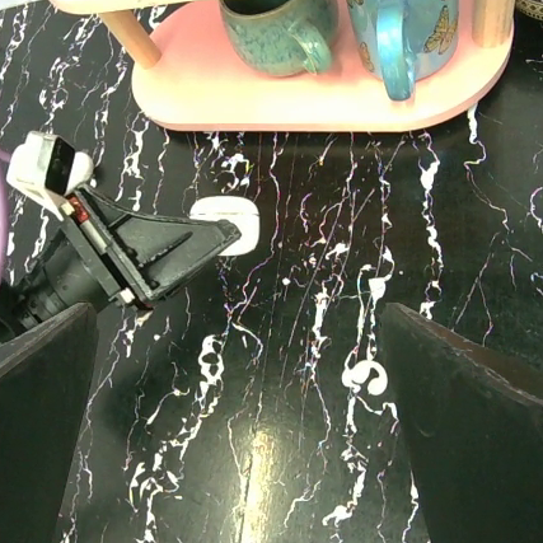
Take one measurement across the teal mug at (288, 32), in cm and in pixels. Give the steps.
Actual size ≈ 9.7 cm
Edges: (230, 39), (336, 27)
Apparent size = √((336 − 230)² + (39 − 27)²) = 107 px
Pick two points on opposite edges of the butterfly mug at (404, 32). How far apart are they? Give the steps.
Actual size ≈ 7.9 cm
Edges: (358, 46), (458, 17)
Apparent size = √((458 − 358)² + (46 − 17)²) = 104 px
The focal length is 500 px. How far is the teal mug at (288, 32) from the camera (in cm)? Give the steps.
Distance from the camera = focal length × actual size ÷ apparent size = 500 × 9.7 ÷ 107 = 45.3 cm
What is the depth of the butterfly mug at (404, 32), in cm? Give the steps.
Distance from the camera = focal length × actual size ÷ apparent size = 500 × 7.9 ÷ 104 = 38.0 cm
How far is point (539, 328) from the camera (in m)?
0.361
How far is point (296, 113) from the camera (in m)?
0.479
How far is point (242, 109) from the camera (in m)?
0.504
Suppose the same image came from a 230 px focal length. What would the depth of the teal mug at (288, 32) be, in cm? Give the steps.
Distance from the camera = focal length × actual size ÷ apparent size = 230 × 9.7 ÷ 107 = 20.9 cm
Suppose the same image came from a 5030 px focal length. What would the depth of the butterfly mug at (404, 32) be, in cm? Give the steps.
Distance from the camera = focal length × actual size ÷ apparent size = 5030 × 7.9 ÷ 104 = 382.1 cm
